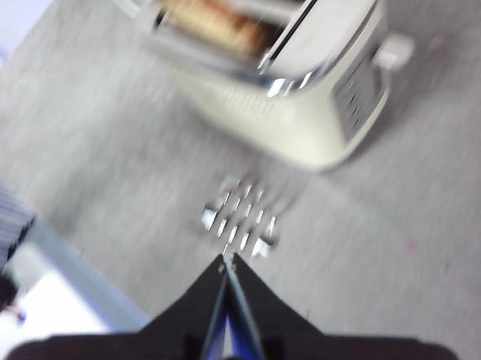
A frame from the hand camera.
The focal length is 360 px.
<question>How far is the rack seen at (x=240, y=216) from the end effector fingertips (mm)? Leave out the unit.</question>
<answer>347</answer>
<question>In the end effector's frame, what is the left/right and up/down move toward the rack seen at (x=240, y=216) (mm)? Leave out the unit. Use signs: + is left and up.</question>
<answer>[-15, -126]</answer>
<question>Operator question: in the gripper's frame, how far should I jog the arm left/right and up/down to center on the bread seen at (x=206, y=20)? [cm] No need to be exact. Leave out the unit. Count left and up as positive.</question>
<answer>[2, 10]</answer>
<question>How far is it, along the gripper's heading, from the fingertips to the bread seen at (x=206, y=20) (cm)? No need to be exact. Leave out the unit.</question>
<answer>26</answer>
